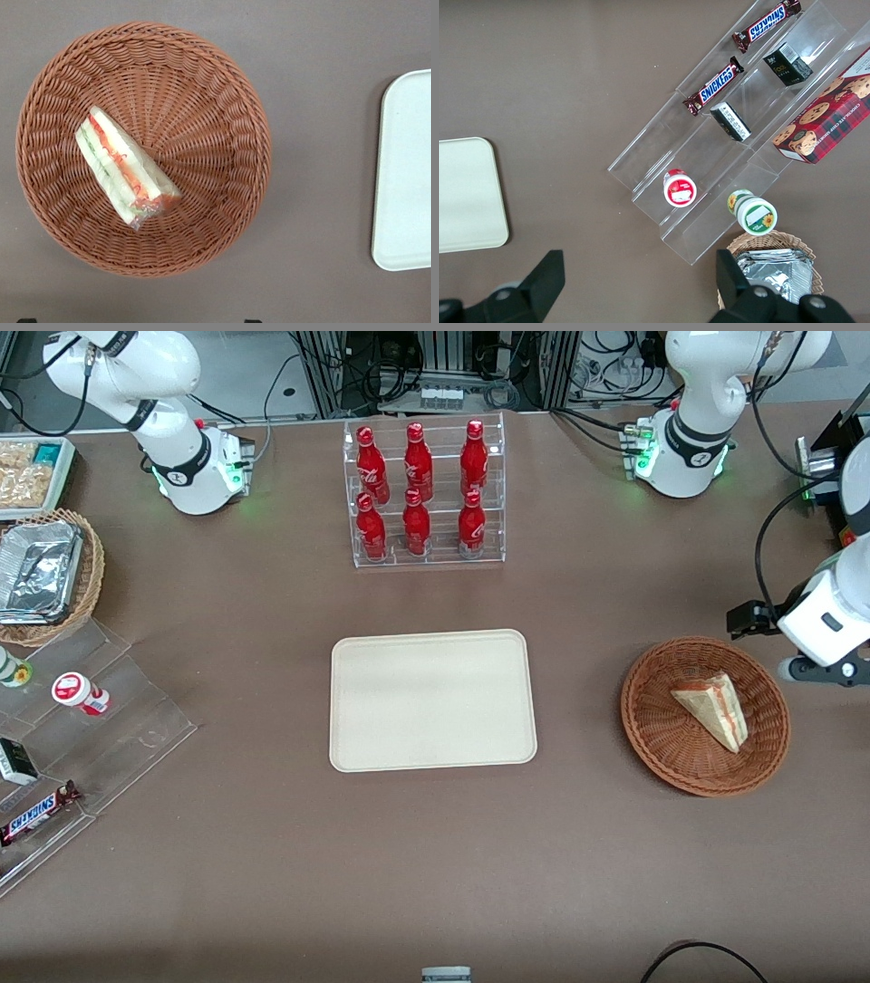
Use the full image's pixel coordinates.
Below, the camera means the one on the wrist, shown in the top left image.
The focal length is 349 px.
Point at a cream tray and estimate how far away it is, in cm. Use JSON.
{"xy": [418, 171], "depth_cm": 45.3}
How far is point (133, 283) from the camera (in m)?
0.512
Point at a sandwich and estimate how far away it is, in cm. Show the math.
Position in the image: (123, 168)
Opposite edges: (99, 184), (141, 147)
Apparent span = sqrt((141 - 99)**2 + (184 - 147)**2) = 56 px
Real span ~ 5.9 cm
Distance = focal length * real span / apparent span = 349 * 5.9 / 56 = 36.8 cm
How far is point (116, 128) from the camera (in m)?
0.380
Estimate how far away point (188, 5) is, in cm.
39.5
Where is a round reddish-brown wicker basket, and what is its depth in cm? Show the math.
Position in the image: (230, 99)
Opposite edges: (53, 59), (234, 240)
Apparent span = sqrt((234 - 53)**2 + (240 - 59)**2) = 256 px
Real span ~ 28.5 cm
Distance = focal length * real span / apparent span = 349 * 28.5 / 256 = 38.9 cm
